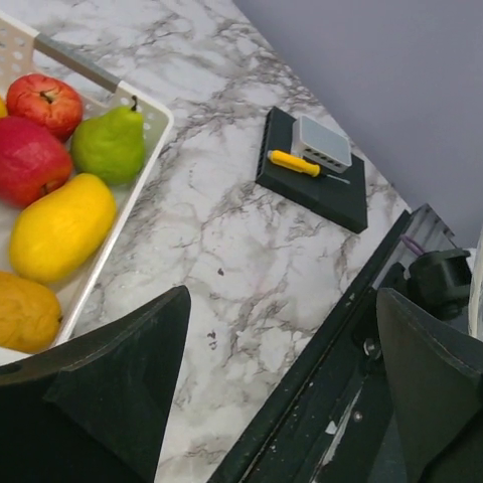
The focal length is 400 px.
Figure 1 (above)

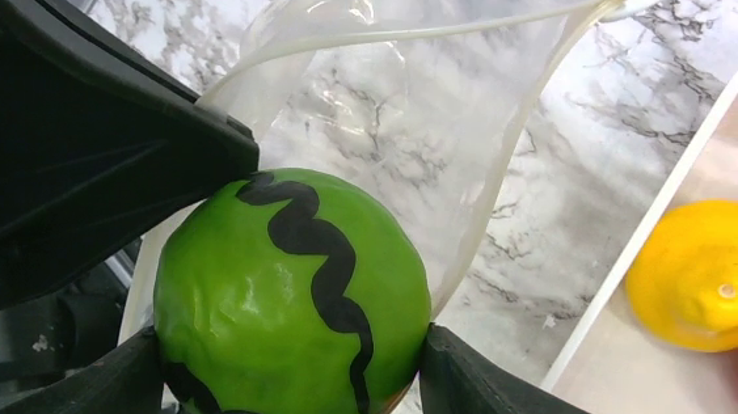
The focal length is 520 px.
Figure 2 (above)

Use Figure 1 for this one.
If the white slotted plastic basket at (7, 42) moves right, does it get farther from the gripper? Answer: No.
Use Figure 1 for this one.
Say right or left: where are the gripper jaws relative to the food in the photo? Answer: Right.
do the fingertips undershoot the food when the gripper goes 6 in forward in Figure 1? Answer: Yes.
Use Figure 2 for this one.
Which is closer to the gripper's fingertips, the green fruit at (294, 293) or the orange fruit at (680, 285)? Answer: The green fruit.
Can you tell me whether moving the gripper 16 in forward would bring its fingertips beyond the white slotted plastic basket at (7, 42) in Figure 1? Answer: Yes.
